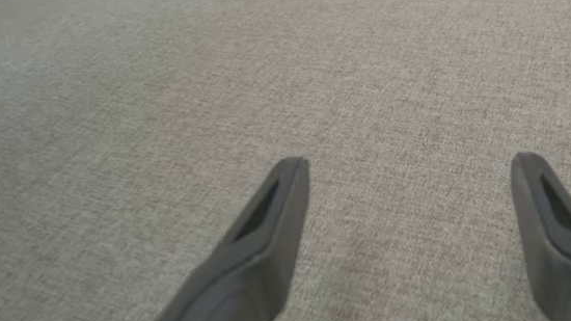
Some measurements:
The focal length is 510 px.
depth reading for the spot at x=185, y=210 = 0.169m
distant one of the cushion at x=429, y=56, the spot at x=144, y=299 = The cushion at x=429, y=56
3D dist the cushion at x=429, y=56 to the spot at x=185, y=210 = 0.101m
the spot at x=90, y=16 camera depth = 0.281m
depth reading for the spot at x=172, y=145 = 0.190m
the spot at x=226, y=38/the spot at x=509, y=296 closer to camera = The spot at x=509, y=296
